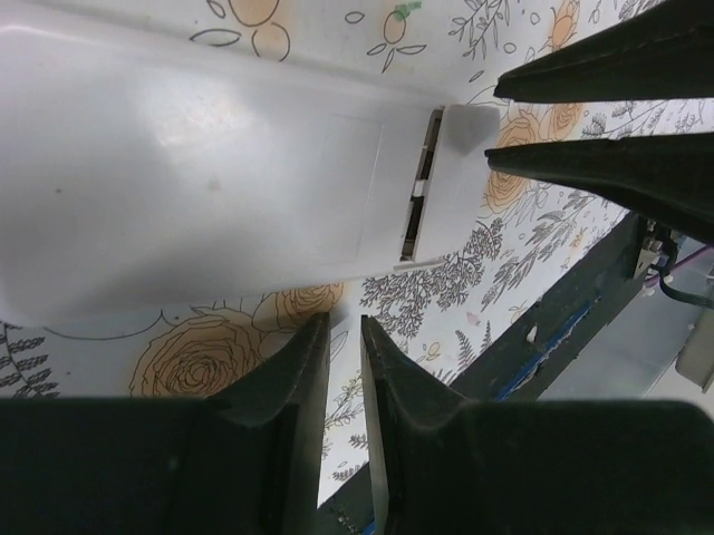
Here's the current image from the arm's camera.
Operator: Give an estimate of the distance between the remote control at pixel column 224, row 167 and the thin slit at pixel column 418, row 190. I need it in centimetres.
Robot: 6.0 centimeters.
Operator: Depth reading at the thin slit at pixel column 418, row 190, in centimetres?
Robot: 12.7 centimeters.
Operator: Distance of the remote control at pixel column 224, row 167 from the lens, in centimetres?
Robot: 8.8 centimeters.
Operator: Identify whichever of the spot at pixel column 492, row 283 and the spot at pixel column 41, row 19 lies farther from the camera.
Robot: The spot at pixel column 492, row 283.
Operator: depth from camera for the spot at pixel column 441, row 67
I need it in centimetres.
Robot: 13.7 centimeters.
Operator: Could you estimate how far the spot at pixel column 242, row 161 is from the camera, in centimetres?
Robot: 9.0 centimeters.
